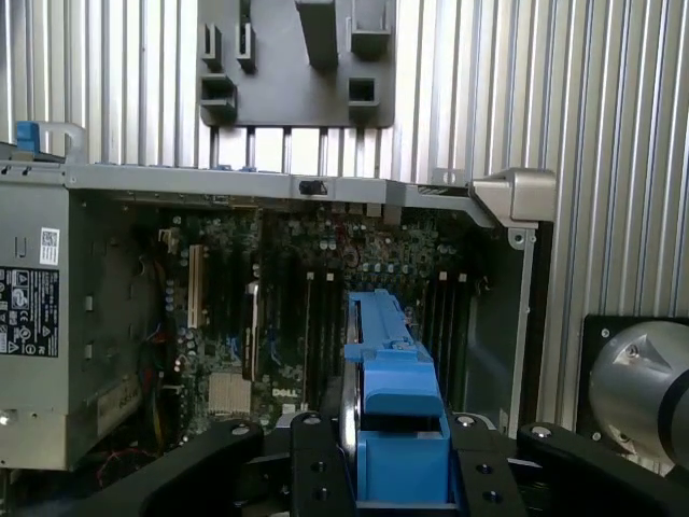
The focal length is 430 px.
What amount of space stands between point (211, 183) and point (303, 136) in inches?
7.44

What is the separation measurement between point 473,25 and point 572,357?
387 mm

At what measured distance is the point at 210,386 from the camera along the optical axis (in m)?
0.459

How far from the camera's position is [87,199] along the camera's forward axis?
12.57 inches

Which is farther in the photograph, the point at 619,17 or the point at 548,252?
the point at 619,17

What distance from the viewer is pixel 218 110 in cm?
42.9

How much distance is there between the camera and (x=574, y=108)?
462 millimetres

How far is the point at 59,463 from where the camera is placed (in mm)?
317

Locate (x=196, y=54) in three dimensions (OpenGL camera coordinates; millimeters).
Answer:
(-157, 224, -450)

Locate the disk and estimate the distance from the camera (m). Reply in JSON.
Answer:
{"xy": [390, 324], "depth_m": 0.151}

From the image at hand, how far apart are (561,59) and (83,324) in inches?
20.85

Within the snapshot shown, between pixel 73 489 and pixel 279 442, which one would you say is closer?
pixel 279 442

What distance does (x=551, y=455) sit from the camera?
10.4 cm

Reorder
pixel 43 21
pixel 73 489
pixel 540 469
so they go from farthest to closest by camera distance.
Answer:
pixel 43 21 → pixel 73 489 → pixel 540 469

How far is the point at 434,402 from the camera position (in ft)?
0.349

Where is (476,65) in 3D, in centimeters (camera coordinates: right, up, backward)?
(14.3, 21.5, -45.7)

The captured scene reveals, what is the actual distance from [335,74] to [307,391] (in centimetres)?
34.0

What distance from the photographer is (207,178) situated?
294 mm
